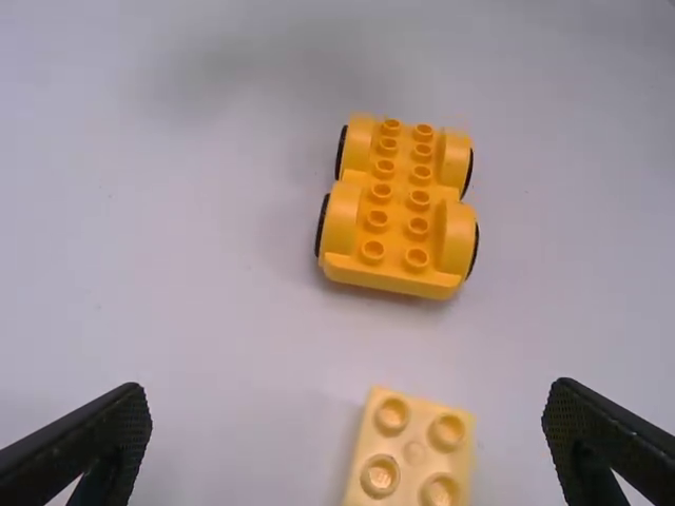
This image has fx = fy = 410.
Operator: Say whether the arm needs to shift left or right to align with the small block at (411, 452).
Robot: right
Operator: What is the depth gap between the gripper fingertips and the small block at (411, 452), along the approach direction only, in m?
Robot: 0.008 meters
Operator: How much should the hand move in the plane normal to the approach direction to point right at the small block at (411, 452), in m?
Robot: right: 0.018 meters; down: 0.026 meters
